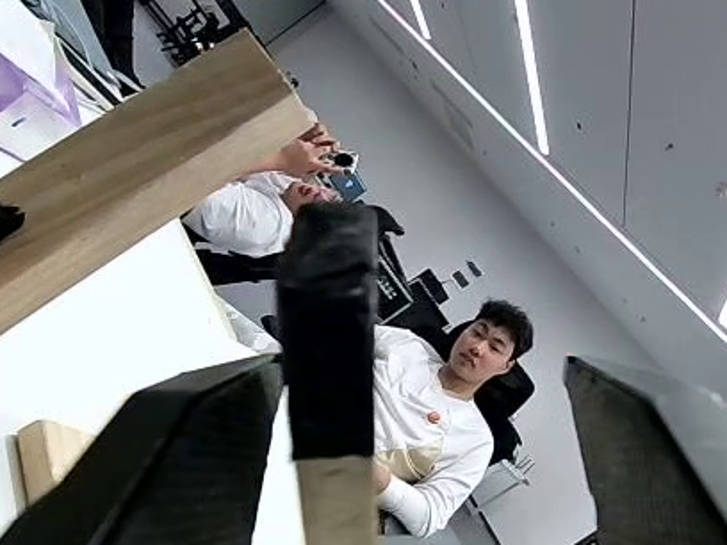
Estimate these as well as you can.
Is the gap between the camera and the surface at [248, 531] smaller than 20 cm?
yes
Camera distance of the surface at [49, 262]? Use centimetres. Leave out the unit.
16.5
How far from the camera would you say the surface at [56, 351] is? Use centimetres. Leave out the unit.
38.6
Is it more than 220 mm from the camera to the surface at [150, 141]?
no
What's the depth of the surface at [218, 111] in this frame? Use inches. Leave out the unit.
7.1
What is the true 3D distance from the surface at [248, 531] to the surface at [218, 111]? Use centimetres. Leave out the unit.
13.4
